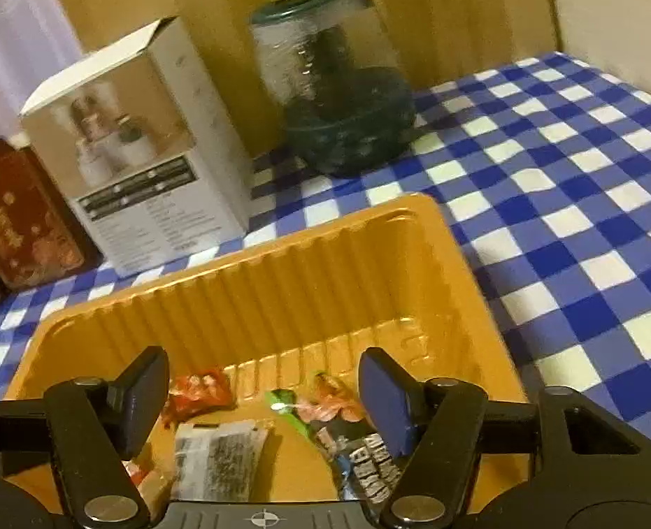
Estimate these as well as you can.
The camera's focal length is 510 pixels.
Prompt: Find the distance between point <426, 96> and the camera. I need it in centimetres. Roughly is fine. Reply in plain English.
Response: Approximately 55 centimetres.

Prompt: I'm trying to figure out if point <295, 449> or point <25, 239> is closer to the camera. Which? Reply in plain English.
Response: Point <295, 449> is closer.

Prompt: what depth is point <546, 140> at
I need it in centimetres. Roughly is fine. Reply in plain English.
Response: Close to 41 centimetres.

